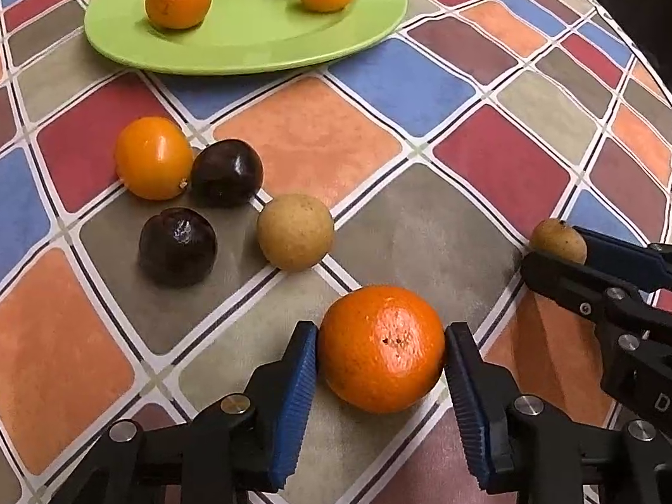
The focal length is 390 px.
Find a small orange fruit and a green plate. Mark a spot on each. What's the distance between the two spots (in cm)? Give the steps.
Small orange fruit: pixel (380, 335), depth: about 10.5 cm
Green plate: pixel (253, 27), depth: about 20.2 cm
Difference in the image plane: about 17.0 cm
Depth difference = 20.2 - 10.5 = 9.7 cm
Distance = sqrt(difference in the image plane^2 + depth difference^2) = sqrt(17.0^2 + 9.7^2) = 19.6 cm
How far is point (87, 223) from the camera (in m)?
0.128
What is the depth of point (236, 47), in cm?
18.7
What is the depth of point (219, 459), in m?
0.061
